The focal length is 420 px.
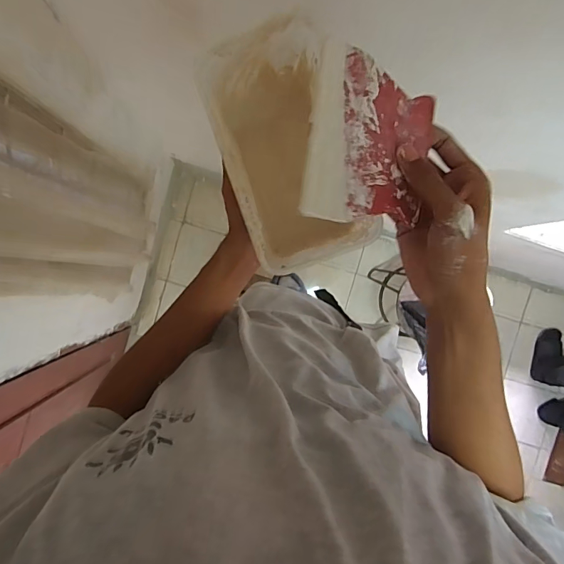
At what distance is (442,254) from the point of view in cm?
31.6

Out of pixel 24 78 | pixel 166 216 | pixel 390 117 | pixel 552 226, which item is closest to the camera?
pixel 390 117

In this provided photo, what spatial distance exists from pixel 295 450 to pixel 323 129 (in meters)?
0.21

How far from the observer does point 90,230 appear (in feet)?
3.71

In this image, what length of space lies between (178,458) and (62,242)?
0.91 metres

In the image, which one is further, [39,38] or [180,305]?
[39,38]

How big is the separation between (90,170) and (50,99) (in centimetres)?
24.8

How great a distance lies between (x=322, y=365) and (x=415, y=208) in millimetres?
175

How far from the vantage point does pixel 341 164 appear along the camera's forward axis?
0.992 feet

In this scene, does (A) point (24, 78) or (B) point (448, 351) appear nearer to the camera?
(B) point (448, 351)

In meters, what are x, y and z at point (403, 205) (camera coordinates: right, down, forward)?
(0.095, -0.060, 0.331)

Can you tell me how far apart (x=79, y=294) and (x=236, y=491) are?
1139mm

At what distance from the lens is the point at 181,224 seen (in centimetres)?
209.2

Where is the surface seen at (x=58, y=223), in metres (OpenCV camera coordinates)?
(-0.521, -0.137, 0.987)

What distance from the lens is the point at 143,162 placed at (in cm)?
150.6

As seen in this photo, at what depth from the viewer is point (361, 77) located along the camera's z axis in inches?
12.09

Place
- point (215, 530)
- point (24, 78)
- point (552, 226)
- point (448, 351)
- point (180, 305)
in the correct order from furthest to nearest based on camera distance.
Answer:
point (552, 226)
point (24, 78)
point (180, 305)
point (448, 351)
point (215, 530)

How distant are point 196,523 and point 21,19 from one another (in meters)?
0.86

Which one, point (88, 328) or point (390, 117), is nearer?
point (390, 117)

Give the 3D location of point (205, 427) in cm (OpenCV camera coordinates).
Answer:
(-5.2, 9.8, 28.6)

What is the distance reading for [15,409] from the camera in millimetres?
1123

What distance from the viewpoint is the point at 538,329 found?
221.4 cm

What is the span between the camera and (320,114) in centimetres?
29.2
